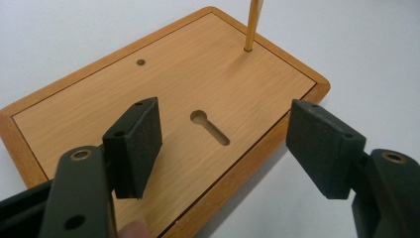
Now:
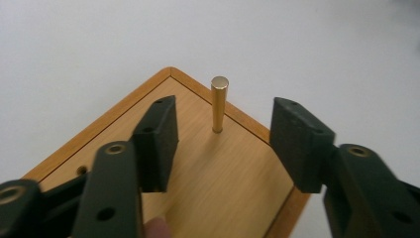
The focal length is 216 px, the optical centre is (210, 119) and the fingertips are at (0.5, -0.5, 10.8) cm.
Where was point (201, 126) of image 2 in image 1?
[235, 46]
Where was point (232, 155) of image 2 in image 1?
[258, 66]
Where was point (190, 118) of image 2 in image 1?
[224, 41]
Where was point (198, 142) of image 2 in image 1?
[232, 55]
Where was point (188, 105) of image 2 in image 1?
[225, 32]
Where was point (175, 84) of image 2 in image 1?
[215, 18]
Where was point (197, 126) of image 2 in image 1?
[231, 45]
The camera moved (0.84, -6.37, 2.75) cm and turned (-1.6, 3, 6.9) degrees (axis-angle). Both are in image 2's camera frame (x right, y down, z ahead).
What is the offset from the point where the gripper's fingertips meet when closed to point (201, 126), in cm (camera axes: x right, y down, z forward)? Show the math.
Same point in image 1: (235, 46)
Lens distortion: small
Corrected for the turn = (235, 46) rotated by (1.6, -3, -6.9) degrees = (214, 38)
Shift in y = 38 - 126 = -88 px
Pixels from centre = 38 - 119 = -81 px
Depth = (focal length · move down - pixels from centre · move ahead) / shift = (216 · (-6.37) - (-81) · 2.75) / (-88) = (-1375.92 - (-222.75)) / (-88) = -1153.17 / (-88) = 13.1 cm
Right of the camera = (x - centre x) · depth / focal length = (201 - 210) · 13.1 / 216 = -0.5 cm
Down from the camera = (y - centre y) · depth / focal length = (126 - 119) · 13.1 / 216 = 0.4 cm
From the fingertips = (right, down, depth) - fingertips = (-0.5, 0.4, 13.1) - (0.5, -0.5, 10.8) = (-1.0, 0.9, 2.3) cm
Between the fingers? no
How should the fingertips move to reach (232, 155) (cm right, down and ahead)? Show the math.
Same point in image 1: (258, 66)
Lens distortion: small
Corrected for the turn = (258, 66) rotated by (1.6, -3, -6.9) degrees = (240, 55)
Shift in y = 55 - 155 = -100 px
Pixels from centre = 55 - 119 = -64 px
Depth = (focal length · move down - pixels from centre · move ahead) / shift = (216 · (-6.37) - (-64) · 2.75) / (-100) = (-1375.92 - (-176)) / (-100) = -1199.92 / (-100) = 12.0 cm
Right of the camera = (x - centre x) · depth / focal length = (232 - 210) · 12.0 / 216 = 1.2 cm
Down from the camera = (y - centre y) · depth / focal length = (155 - 119) · 12.0 / 216 = 2.0 cm
From the fingertips = (right, down, depth) - fingertips = (1.2, 2.0, 12.0) - (0.5, -0.5, 10.8) = (0.7, 2.5, 1.2) cm
Between the fingers? no
